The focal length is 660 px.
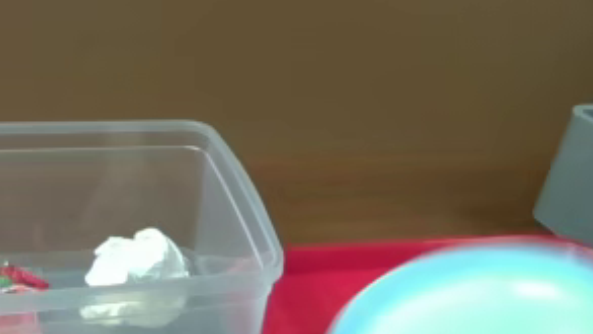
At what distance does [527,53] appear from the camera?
69.1 centimetres

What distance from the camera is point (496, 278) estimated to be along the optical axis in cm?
42.1

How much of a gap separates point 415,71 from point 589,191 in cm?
20.9

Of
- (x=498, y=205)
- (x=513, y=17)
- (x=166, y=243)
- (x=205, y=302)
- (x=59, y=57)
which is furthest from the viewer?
(x=513, y=17)

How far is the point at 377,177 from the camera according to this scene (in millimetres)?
634

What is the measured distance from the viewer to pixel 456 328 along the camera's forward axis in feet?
1.330

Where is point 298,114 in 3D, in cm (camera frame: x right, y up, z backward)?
(0.2, 5.0, -64.1)

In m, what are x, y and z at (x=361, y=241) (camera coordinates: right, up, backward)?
(0.051, -0.059, -0.515)

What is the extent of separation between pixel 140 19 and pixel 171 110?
84mm

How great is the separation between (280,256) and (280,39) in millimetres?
357

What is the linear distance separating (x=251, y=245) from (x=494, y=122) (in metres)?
0.482

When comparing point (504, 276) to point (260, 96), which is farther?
point (260, 96)

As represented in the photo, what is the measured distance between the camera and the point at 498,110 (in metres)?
0.709

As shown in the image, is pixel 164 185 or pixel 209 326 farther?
pixel 164 185

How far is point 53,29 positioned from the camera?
54.5cm

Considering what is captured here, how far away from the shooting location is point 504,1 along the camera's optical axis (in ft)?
2.164

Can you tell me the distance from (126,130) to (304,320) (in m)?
0.161

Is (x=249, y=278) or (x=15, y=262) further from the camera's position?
(x=15, y=262)

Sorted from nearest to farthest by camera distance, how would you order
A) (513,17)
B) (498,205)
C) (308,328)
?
1. (308,328)
2. (498,205)
3. (513,17)

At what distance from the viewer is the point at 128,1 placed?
21.83 inches

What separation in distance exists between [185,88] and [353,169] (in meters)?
0.177

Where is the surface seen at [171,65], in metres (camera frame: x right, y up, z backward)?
(-0.110, 0.088, -0.585)

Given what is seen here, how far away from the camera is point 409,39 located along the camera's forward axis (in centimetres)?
64.4
